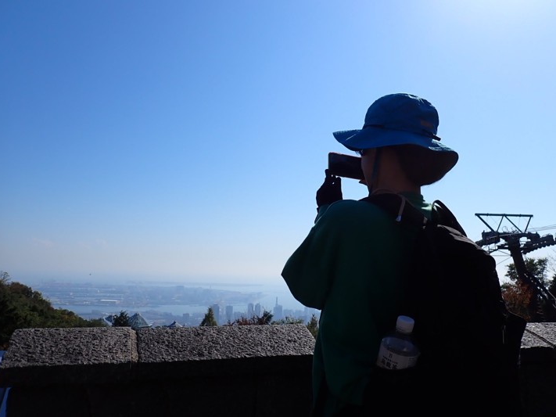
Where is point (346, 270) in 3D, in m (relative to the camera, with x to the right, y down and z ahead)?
(0.21, 0.19, 1.40)

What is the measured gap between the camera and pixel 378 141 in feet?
5.09

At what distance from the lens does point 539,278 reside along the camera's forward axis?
78.6ft

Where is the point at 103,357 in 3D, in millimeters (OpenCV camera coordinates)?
(-790, 677, 2032)

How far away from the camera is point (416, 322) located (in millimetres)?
1313

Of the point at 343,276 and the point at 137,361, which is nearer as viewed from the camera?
the point at 343,276

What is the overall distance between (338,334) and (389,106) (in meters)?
0.83

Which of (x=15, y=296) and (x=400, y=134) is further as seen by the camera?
(x=15, y=296)

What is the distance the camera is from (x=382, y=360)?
1298 mm

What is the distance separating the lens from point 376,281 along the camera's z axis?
55.4 inches

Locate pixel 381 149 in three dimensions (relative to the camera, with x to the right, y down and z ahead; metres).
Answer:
(0.36, -0.21, 1.59)

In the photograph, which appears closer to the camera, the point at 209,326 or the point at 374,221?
the point at 374,221

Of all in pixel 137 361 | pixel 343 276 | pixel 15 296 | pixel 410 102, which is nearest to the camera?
pixel 343 276

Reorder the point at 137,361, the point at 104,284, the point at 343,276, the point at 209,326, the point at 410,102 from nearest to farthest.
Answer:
1. the point at 343,276
2. the point at 410,102
3. the point at 137,361
4. the point at 209,326
5. the point at 104,284

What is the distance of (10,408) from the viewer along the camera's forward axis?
1.90m

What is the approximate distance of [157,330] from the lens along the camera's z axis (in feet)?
8.01

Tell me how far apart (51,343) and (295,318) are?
22.6ft

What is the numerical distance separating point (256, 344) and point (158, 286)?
78.4m

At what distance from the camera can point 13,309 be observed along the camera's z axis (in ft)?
16.9

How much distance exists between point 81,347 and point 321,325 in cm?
128

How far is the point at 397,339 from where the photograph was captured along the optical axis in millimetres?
1281

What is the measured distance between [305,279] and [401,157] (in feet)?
1.81

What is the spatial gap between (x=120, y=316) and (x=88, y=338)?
6.68 metres
